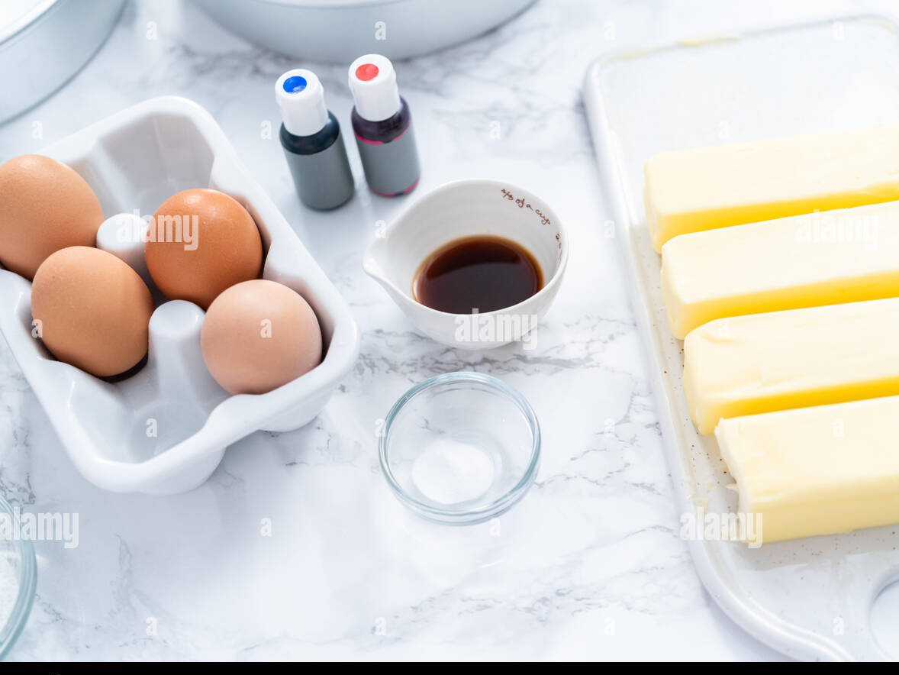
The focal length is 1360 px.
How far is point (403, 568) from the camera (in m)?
0.50
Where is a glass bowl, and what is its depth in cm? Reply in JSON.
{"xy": [460, 448], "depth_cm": 51.3}
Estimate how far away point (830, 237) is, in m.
0.51
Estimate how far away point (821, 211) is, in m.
0.52
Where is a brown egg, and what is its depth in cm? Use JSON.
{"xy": [91, 310], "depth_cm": 46.8}
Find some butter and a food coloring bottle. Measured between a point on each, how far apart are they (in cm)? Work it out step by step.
Butter: pixel (799, 176), depth: about 52.4 cm
Food coloring bottle: pixel (383, 127), depth: about 53.5 cm
Gap across the image: about 16.2 cm
Depth gap = 53.5 - 52.4 = 1.1 cm
Straight-line distance = sqrt(gap across the image^2 + depth gap^2) = sqrt(16.2^2 + 1.1^2) = 16.2 cm
